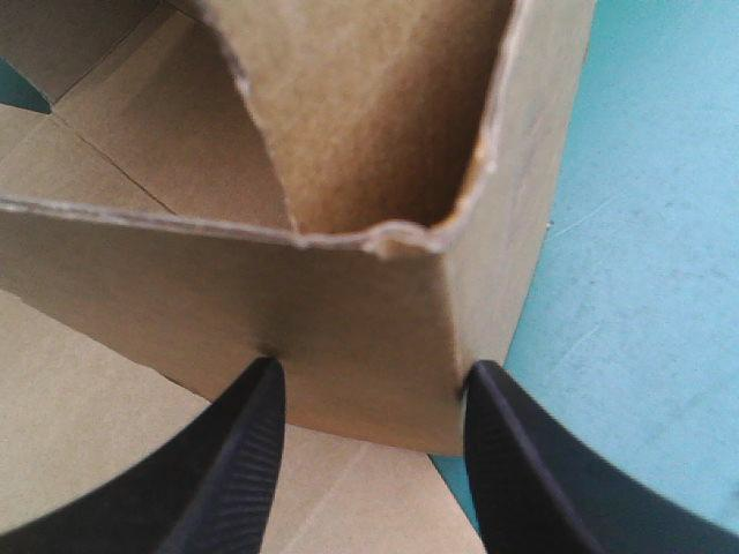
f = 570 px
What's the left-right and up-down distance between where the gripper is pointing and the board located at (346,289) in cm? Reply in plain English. Lining the jaws up with the board located at (346,289) requires a translation of 0 cm to the left and 4 cm up.
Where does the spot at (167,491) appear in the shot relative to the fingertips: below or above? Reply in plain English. The spot at (167,491) appears below the fingertips in the shot.
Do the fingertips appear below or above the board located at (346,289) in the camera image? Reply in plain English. The fingertips appear below the board located at (346,289) in the camera image.
